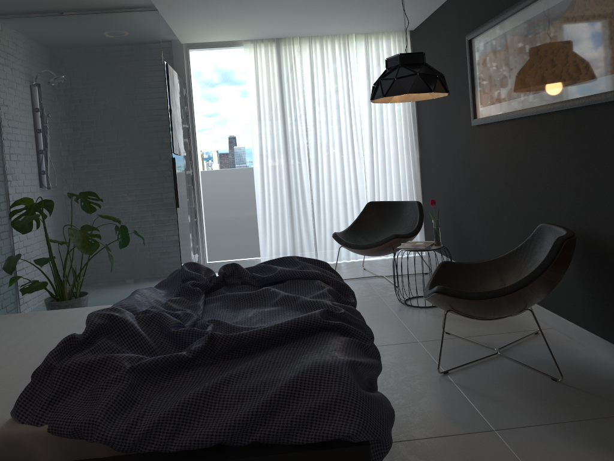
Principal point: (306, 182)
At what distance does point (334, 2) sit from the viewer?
14.8ft

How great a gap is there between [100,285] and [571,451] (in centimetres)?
380

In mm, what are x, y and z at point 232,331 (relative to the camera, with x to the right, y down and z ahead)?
(-287, 569, 2033)

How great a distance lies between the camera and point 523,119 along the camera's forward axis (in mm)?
3482

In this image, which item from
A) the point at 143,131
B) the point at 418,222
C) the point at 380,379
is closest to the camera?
the point at 380,379

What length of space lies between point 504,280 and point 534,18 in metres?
1.60

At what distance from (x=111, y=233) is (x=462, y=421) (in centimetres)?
334

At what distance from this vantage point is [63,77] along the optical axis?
4.49m

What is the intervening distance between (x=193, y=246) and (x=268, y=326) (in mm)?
3710

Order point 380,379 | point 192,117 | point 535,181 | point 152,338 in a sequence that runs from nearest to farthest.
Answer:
point 152,338 → point 380,379 → point 535,181 → point 192,117

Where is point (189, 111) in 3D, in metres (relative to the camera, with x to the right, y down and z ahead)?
(-1.27, -0.77, 5.76)

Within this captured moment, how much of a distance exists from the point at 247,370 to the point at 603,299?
206 cm

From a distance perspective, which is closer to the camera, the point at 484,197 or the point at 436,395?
the point at 436,395

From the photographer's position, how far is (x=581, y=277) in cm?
297

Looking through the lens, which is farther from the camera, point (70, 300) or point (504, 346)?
point (70, 300)

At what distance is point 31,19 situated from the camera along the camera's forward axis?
175 inches

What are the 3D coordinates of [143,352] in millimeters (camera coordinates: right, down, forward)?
(-575, 596, 1863)

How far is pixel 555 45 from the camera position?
9.94ft

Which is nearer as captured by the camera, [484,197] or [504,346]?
[504,346]

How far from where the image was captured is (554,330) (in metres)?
3.27

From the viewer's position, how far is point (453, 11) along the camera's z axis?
15.0ft

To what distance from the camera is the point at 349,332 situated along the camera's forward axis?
1979 millimetres

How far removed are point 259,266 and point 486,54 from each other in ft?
7.90
